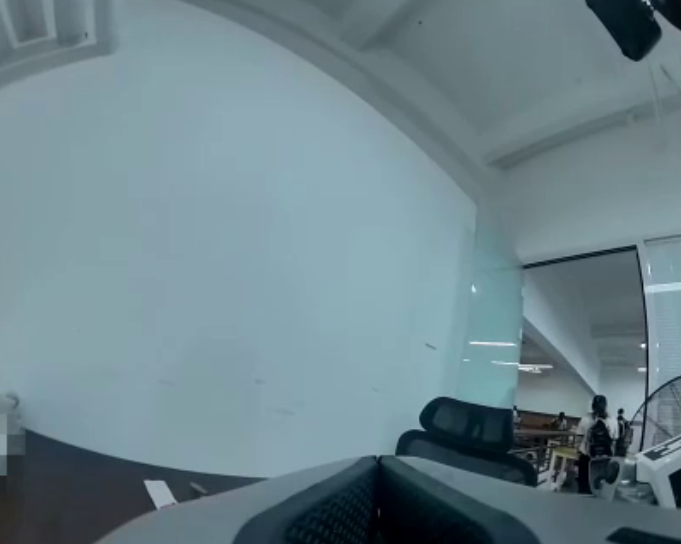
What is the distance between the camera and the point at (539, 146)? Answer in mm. 2466
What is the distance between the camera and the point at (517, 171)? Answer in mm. 2723
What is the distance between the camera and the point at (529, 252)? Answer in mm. 2200
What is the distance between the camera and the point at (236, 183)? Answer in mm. 990
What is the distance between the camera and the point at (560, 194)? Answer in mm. 2178
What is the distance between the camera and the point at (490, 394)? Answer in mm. 1502
